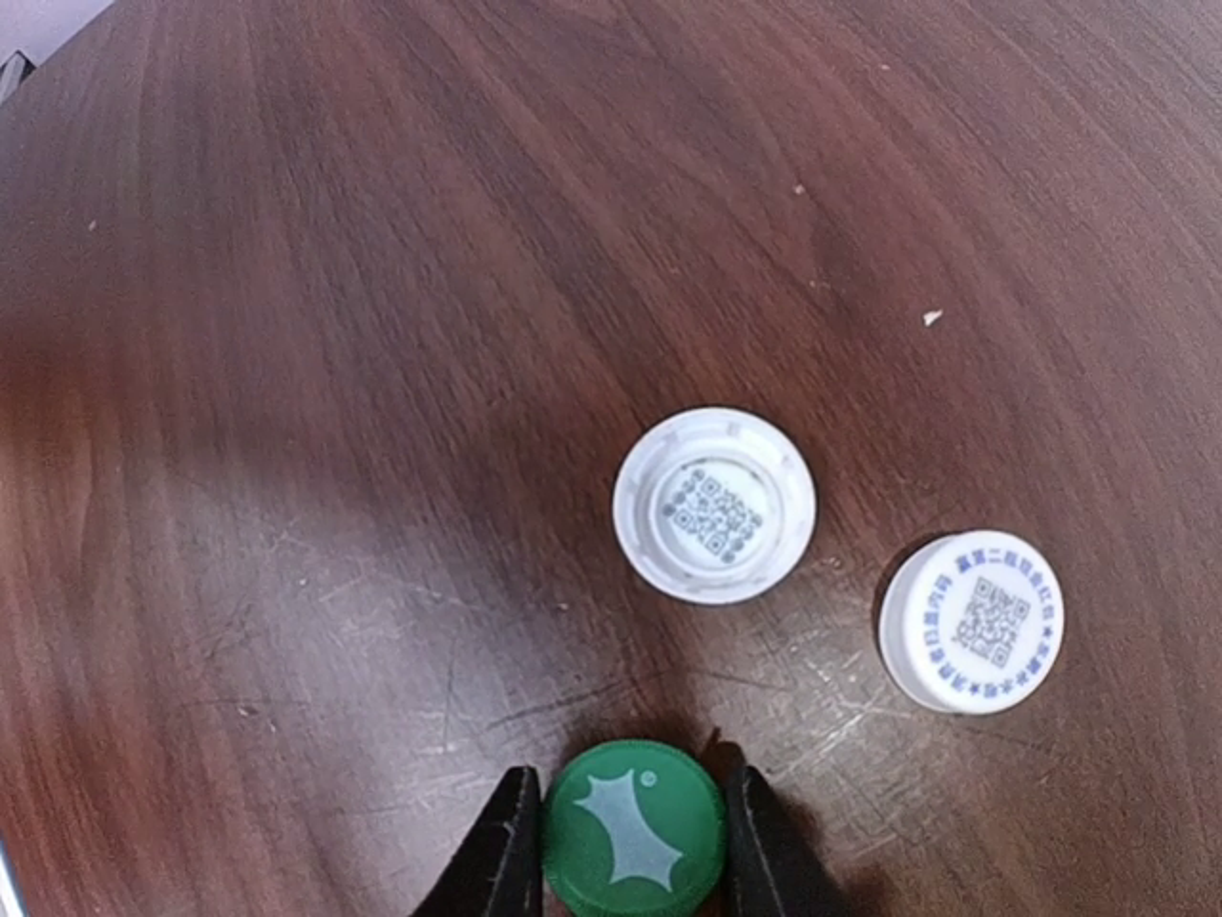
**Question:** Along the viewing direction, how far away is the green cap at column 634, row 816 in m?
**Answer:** 0.08

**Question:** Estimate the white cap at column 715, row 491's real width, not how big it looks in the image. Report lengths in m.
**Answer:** 0.03

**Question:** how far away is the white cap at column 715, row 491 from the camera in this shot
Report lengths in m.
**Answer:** 0.10

